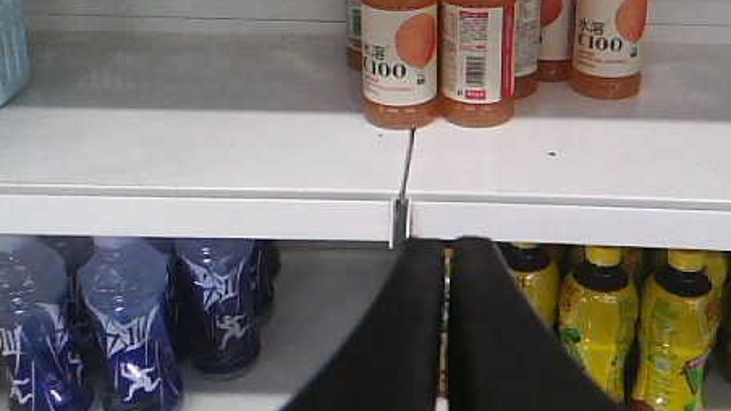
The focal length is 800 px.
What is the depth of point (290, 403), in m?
0.075
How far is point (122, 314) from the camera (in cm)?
69.2
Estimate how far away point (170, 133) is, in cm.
65.2
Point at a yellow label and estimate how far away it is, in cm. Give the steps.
Location: (678, 332)
Endpoints: (640, 347), (707, 356)
Size in the image = sqrt((707 - 640)^2 + (356 - 347)^2) = 68 px
True size: about 5.5 cm
Distance = focal length * true size / size in the image = 800 * 5.5 / 68 = 64.7 cm
